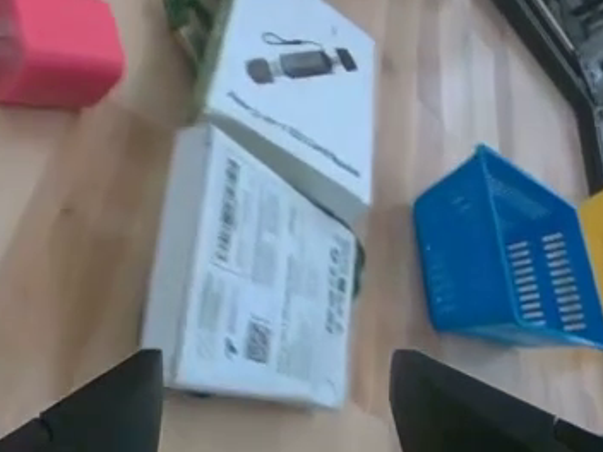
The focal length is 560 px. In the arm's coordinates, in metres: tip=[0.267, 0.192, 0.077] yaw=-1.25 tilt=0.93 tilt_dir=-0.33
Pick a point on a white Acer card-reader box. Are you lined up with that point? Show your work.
White Acer card-reader box: pixel (252, 269)
Spot straight below the gripper: (62, 407)
Gap right in the picture ≈ 0.047 m
Gap up in the picture ≈ 0.047 m
Picture right, in the arm's axes = (cos(yaw), sin(yaw)) = (cos(-1.25), sin(-1.25)) = (0.315, -0.949)
Picture up, in the arm's axes = (-sin(yaw), cos(yaw)) = (0.949, 0.315)
Move = gap right × picture right + gap up × picture up = 0.047 × (0.315, -0.949) + 0.047 × (0.949, 0.315) = (0.059, -0.030) m
New position = tip + move = (0.267, 0.192) + (0.059, -0.030) = (0.326, 0.162) m
Length of the move = √(0.059² + (-0.030)²) = 0.066 m
Lined up (within 0.02 m)? 0.066 ≥ 0.02, so no
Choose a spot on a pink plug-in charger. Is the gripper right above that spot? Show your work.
Pink plug-in charger: pixel (43, 41)
Spot straight below the gripper: (62, 407)
Gap right in the picture ≈ -0.031 m
Gap up in the picture ≈ 0.110 m
Picture right, in the arm's axes = (cos(yaw), sin(yaw)) = (cos(-1.25), sin(-1.25)) = (0.315, -0.949)
Picture up, in the arm's axes = (-sin(yaw), cos(yaw)) = (0.949, 0.315)
Move = gap right × picture right + gap up × picture up = -0.031 × (0.315, -0.949) + 0.110 × (0.949, 0.315) = (0.095, 0.064) m
New position = tip + move = (0.267, 0.192) + (0.095, 0.064) = (0.362, 0.256) m
Length of the move = √(0.095² + 0.064²) = 0.115 m
Lined up (within 0.02 m)? 0.115 ≥ 0.02, so no
